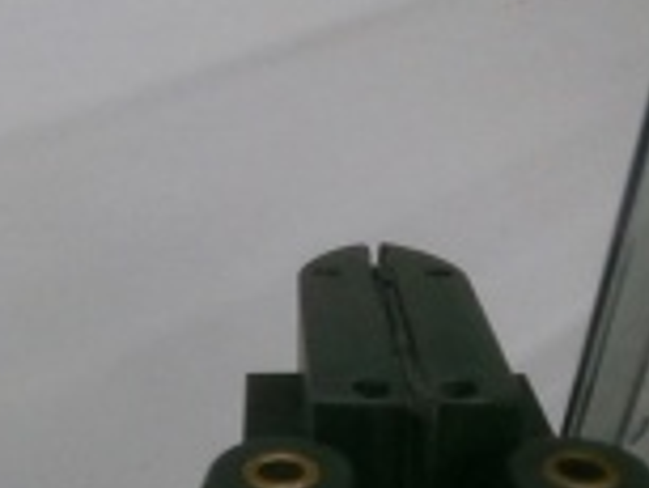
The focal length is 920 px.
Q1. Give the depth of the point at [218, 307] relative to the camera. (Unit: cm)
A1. About 17.8 cm from the camera.

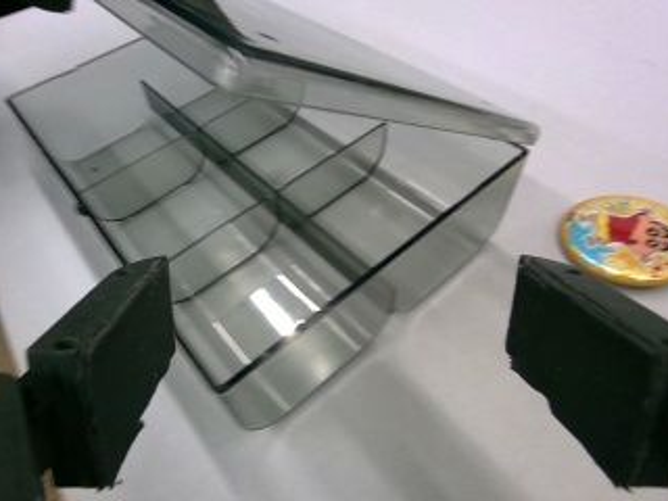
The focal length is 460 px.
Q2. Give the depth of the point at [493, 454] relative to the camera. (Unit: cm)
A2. About 13.5 cm from the camera.

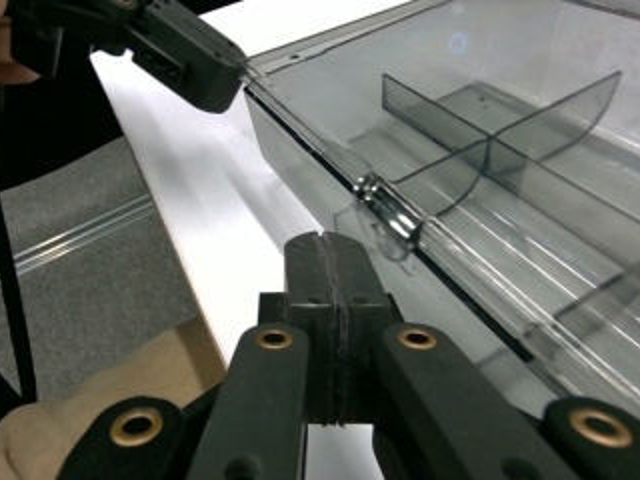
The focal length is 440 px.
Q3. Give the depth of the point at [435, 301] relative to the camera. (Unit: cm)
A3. About 8.7 cm from the camera.

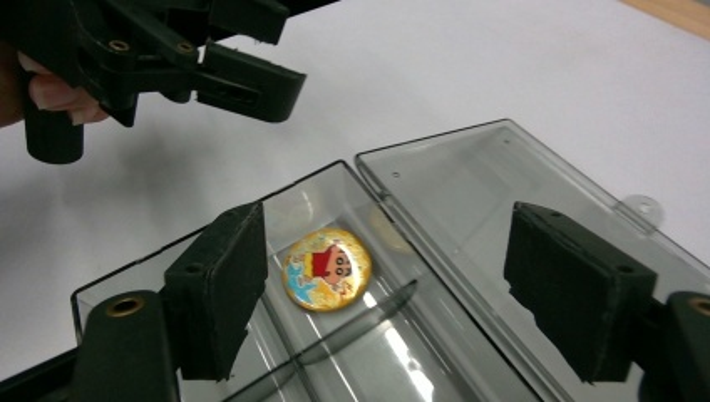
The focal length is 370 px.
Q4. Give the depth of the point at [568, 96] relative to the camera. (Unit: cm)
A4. About 25.3 cm from the camera.

